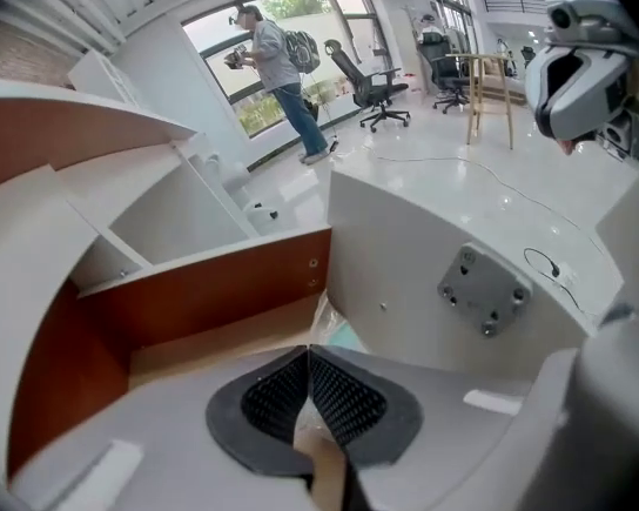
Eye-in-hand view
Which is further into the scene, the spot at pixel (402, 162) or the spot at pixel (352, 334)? The spot at pixel (402, 162).
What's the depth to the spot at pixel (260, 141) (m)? 2.29 meters.
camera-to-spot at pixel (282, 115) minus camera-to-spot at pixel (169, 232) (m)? 1.92 meters.
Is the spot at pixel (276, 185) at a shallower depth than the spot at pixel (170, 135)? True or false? False.
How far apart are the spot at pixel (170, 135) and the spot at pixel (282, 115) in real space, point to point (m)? 2.90 meters.
